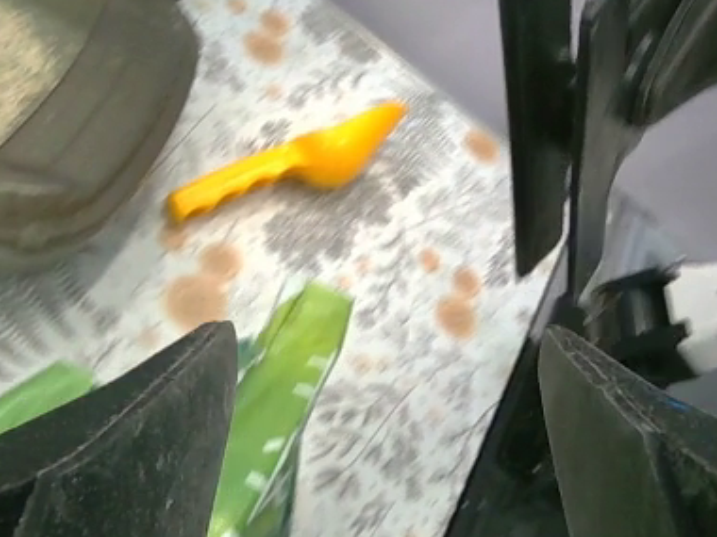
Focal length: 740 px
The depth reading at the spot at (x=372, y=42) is 30.1 in.
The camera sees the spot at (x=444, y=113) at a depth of 29.8 in.
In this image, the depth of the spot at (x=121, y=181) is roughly 18.1 in.
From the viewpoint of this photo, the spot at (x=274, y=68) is 26.7 in away.
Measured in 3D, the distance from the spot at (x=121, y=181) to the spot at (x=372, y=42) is 15.3 in.
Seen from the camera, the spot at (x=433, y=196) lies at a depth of 27.1 in.
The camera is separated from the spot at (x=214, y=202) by 21.7 in.
